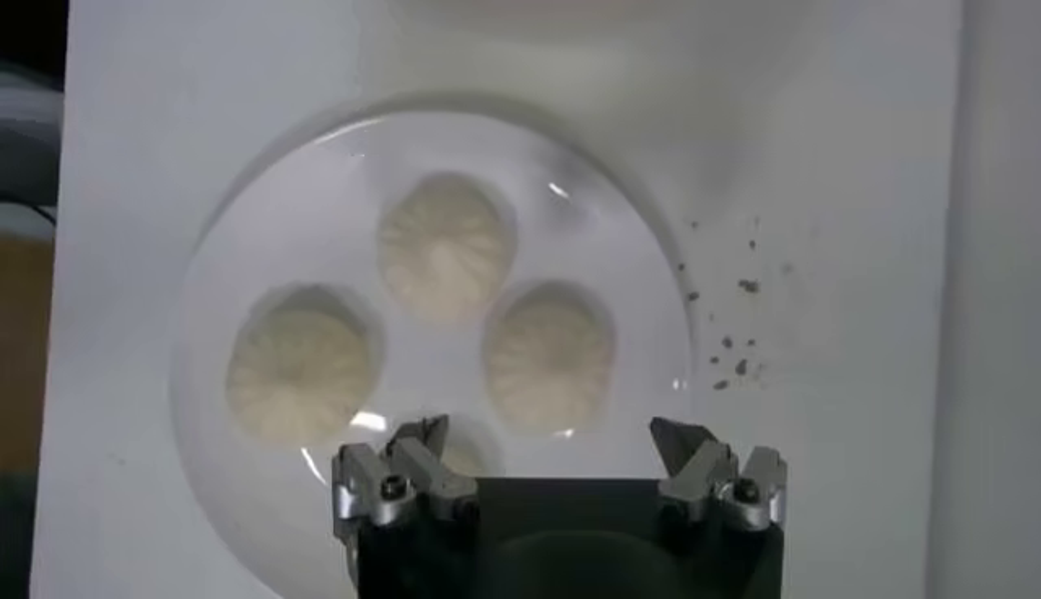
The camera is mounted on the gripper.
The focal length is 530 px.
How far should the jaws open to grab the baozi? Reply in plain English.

To grasp the baozi, the gripper must open about 3.2 inches.

